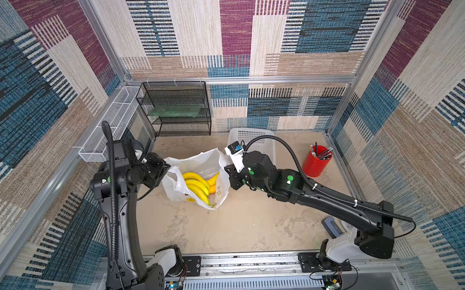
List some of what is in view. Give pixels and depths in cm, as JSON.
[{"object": "green board on shelf", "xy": [176, 111], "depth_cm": 96.3}, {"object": "black wire shelf rack", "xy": [175, 100], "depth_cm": 119.7}]
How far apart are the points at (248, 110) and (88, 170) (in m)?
0.85
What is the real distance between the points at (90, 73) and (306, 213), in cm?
112.0
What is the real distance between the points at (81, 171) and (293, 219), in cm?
90.9
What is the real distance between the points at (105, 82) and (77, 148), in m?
0.35
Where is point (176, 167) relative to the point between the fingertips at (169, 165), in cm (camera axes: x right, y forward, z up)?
2.8, -0.3, -0.7
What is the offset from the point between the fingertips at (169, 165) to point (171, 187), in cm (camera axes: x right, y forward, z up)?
-0.2, 2.3, -8.5
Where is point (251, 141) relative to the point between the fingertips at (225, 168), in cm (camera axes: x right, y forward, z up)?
8.5, -12.7, 9.4
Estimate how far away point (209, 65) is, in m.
0.91
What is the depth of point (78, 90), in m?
0.67
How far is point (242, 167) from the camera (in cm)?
59.8
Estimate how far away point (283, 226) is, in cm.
85.3
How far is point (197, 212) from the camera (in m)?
0.89
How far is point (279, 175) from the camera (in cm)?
51.5
